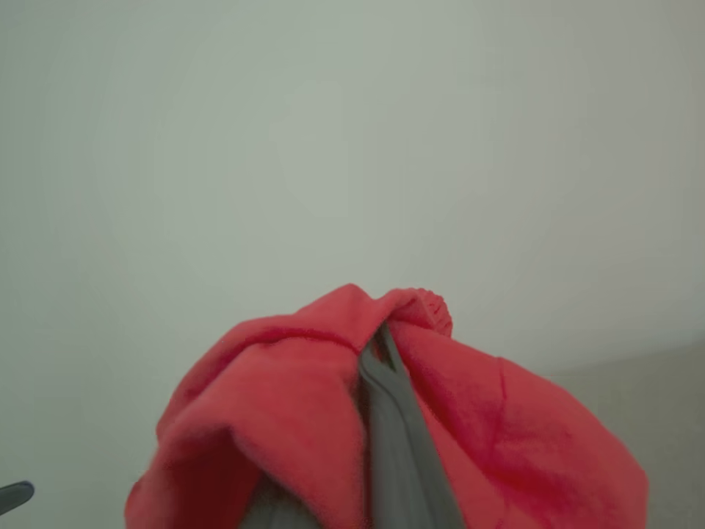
Q1. I need the actual distance from the surface at (42,494) to the surface at (127,111), not the on-screen one. Use inches. A rough figure will do.
A1. 28 inches

Q2. In this picture, how far from the camera is the surface at (42,494), in inches? A rough figure will do.
A2. 25 inches

Q3. does the surface at (115,290) exceed 10 inches in distance from the camera
A3. yes

Q4. how far past the surface at (127,111) is the surface at (603,331), depth-wise
Use inches. A rough figure will do.
A4. 3 inches

